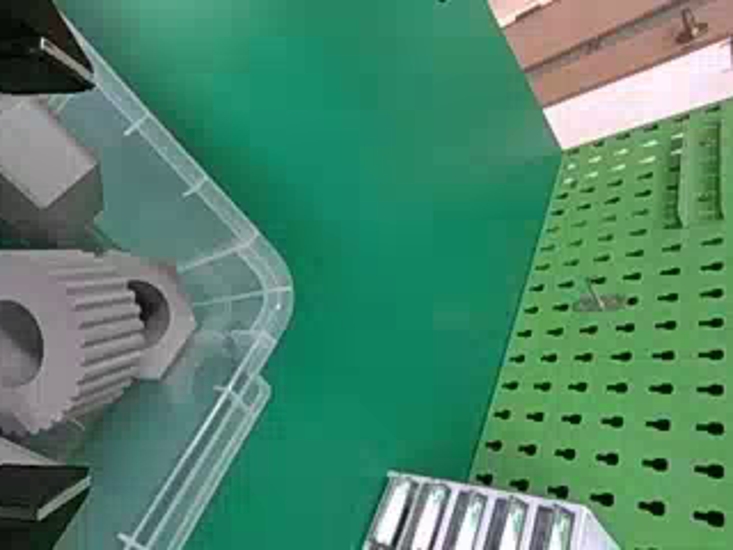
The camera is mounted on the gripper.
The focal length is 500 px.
Comparing point (534, 484) with the bin wall at (248, 257), the nearer to the camera is the bin wall at (248, 257).
The distance from the camera to point (111, 470) is 29.6 cm.
Of point (195, 514) and point (495, 415), the one nearer the lens is point (195, 514).
Of point (621, 159) and point (571, 468), the one sitting further away is point (621, 159).
